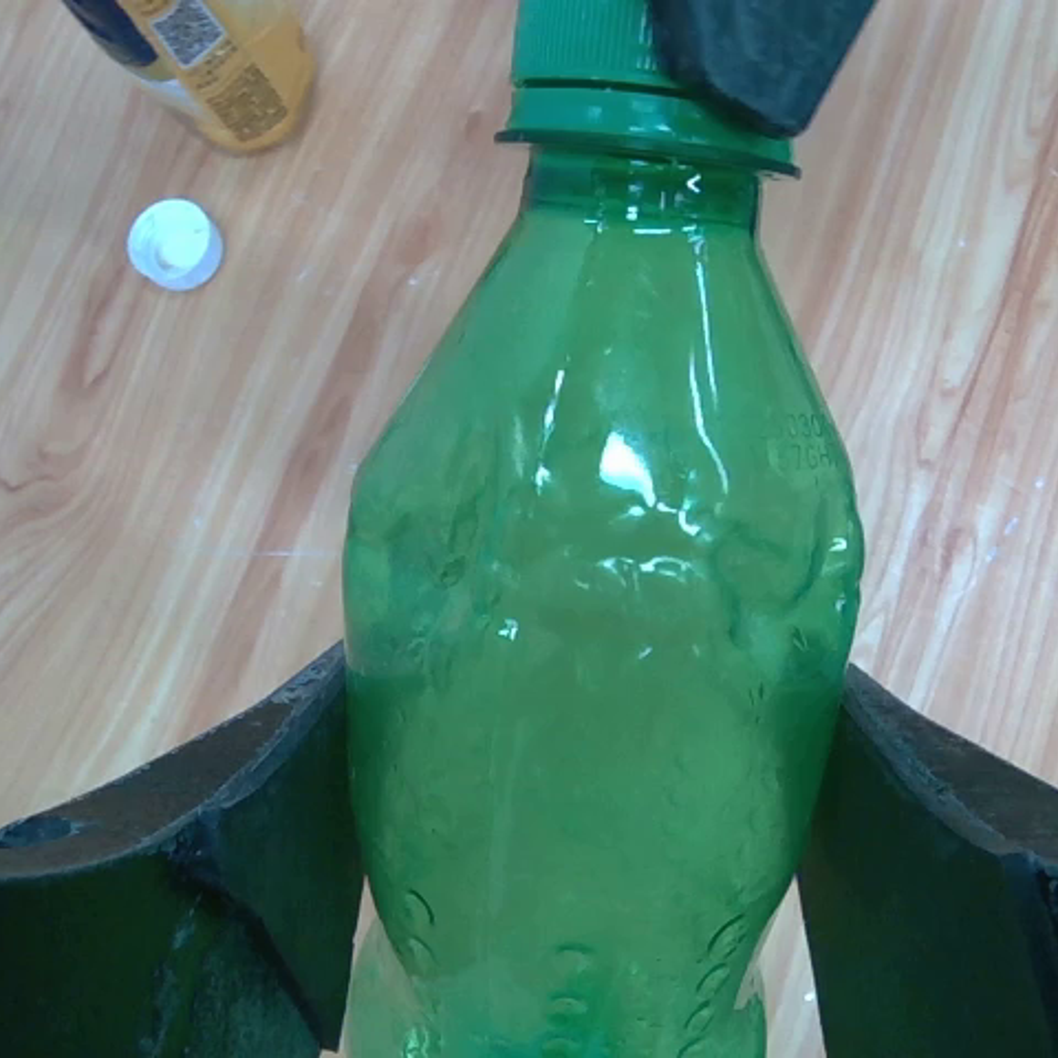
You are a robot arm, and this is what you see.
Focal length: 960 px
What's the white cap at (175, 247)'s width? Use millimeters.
About 33 mm
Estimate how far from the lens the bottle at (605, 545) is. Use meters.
About 0.091 m
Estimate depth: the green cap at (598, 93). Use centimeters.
About 8.9 cm
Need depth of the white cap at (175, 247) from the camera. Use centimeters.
About 33.3 cm
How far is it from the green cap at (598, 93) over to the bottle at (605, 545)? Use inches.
About 1.7 in
